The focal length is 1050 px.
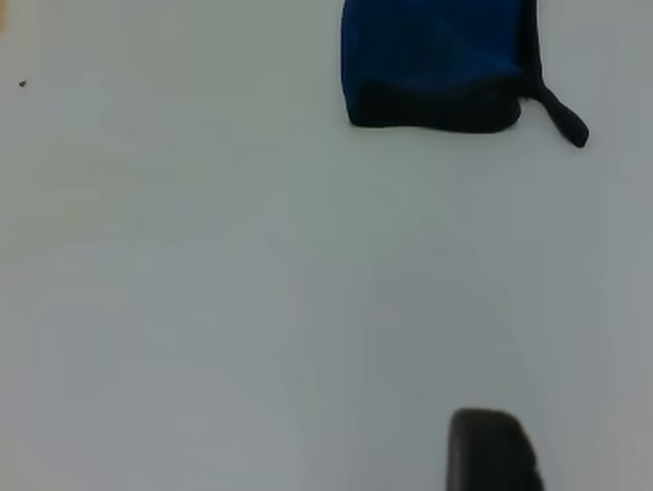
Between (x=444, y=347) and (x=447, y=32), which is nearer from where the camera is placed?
(x=444, y=347)

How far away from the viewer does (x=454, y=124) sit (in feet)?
1.923

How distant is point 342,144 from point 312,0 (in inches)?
4.15

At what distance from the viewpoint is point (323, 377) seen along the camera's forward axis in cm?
51.3

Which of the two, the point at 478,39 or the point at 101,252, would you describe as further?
the point at 478,39

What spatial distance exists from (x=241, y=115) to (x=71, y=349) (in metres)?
0.162

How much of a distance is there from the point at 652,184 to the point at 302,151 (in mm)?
188

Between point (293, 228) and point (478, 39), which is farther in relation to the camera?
point (478, 39)

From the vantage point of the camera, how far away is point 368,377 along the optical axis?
514mm

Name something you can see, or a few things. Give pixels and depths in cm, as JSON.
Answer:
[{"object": "rag", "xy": [435, 44], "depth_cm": 60.7}]

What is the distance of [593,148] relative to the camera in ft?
1.918

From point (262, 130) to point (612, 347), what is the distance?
215mm

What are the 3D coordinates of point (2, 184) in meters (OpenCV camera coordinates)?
(-0.173, -0.032, 0.556)

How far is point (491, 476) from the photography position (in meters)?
0.112

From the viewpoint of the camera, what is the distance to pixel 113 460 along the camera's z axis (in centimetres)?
48.8

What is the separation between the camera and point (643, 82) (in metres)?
0.608

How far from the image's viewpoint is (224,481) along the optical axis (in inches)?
19.16

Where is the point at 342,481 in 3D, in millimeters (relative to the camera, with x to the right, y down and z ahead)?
(7, 108, 489)
